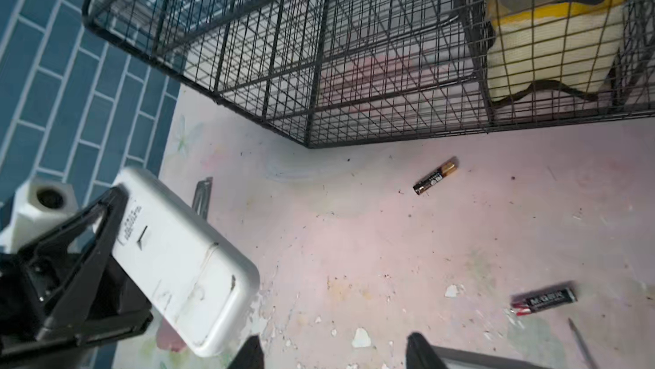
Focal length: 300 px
Where is the cage at (543, 50) left-right relative to the gripper fingers, and how far?
15.5 cm right.
how far is the cage at (543, 50) in front of gripper along the direction its pointing
Roughly 16.8 cm.
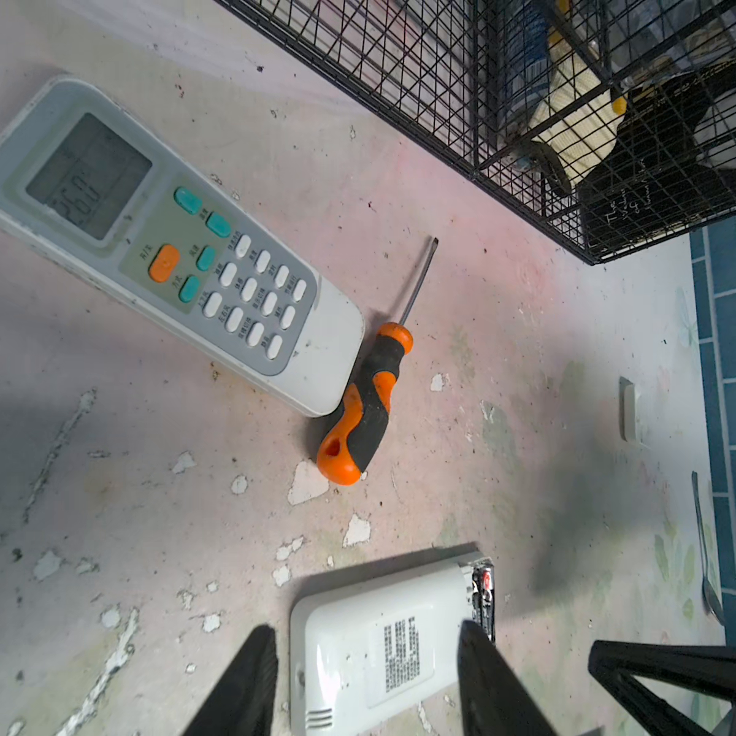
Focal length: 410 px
Where is the white remote control at (81, 182) left-right relative to the gripper fingers, and how far?
8.7 cm left.
how far is the screwdriver at (348, 448) in front of gripper along the direction its pointing
Roughly 8.6 cm.
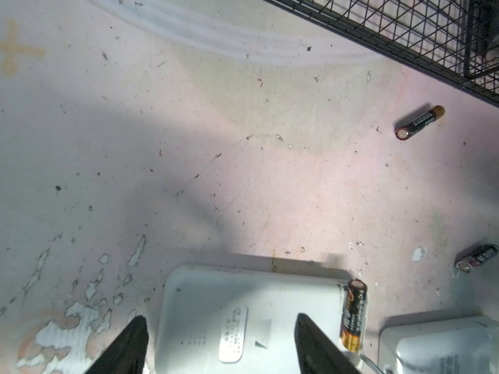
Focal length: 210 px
Where is the copper-ended battery at (353, 316) left-right relative to the gripper fingers, and how far?
8.6 cm right.
how far is the copper-ended battery at (353, 316) in front of gripper along the direction its pointing
Roughly 2.7 cm.
